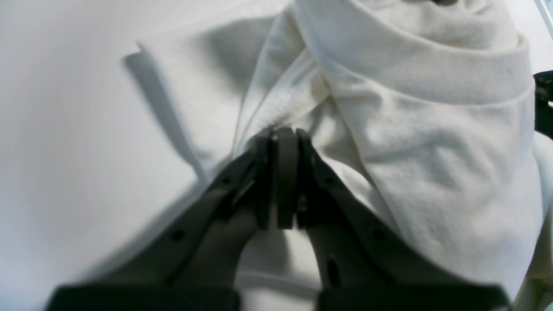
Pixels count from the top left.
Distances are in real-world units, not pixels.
Judging from the image, how far is the spot at pixel (x=93, y=130) from the spot at pixel (x=17, y=79)? 3.1 cm
Looking at this photo, is the spot at pixel (x=60, y=65) or the spot at pixel (x=176, y=297) farther from where the picture was taken? The spot at pixel (x=60, y=65)
Okay, the spot at pixel (x=93, y=130) versus the spot at pixel (x=215, y=247): which one's closer to the camera? The spot at pixel (x=215, y=247)
Which object lies further away from the lens, the spot at pixel (x=257, y=167) or the spot at pixel (x=254, y=51)? The spot at pixel (x=254, y=51)
Let me know the depth of the spot at pixel (x=17, y=79). 8.4 cm
How far apart, point to point, are the spot at pixel (x=254, y=51) and the spot at pixel (x=176, y=297)? 11.8 cm
Estimate how far the spot at pixel (x=215, y=247) lies from the spot at pixel (x=60, y=65) in the physical scene. 9.3 cm
